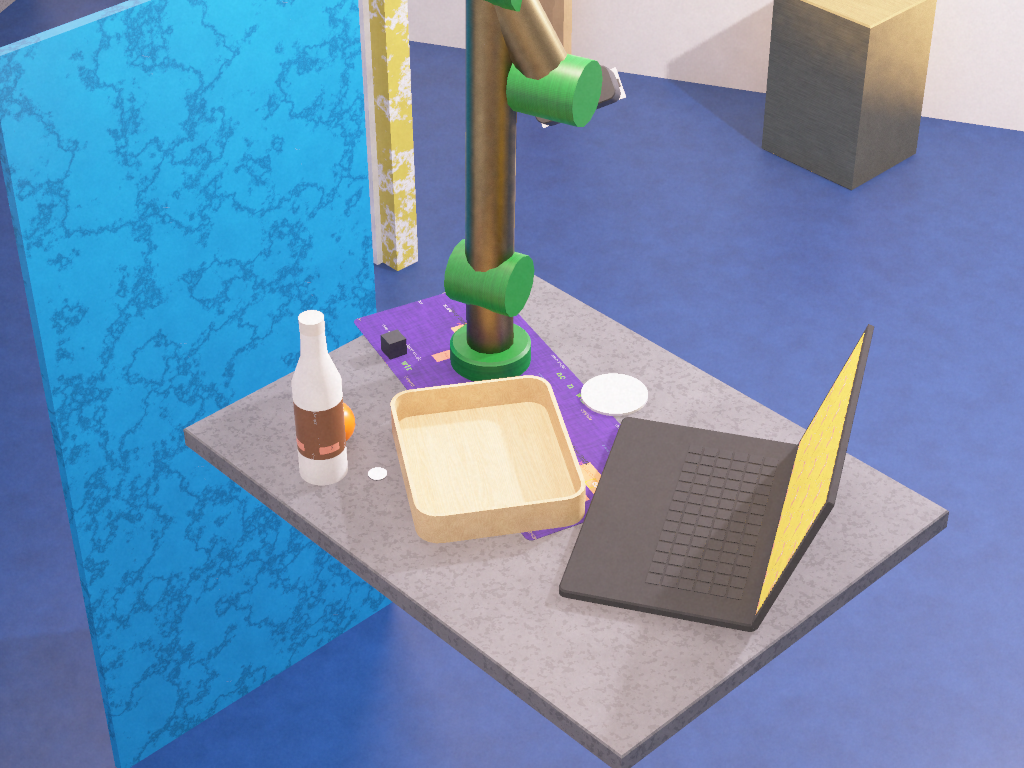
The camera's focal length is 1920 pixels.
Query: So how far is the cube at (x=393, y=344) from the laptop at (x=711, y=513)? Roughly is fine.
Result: I'd say 0.5 metres.
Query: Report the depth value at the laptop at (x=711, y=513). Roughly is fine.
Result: Maybe 2.3 metres.
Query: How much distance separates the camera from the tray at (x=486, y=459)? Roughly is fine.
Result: Depth: 2.4 metres.
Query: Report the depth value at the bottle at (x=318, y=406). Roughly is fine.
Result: That's 2.3 metres.
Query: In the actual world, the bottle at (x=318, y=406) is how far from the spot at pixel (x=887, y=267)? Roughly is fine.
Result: ~2.4 metres
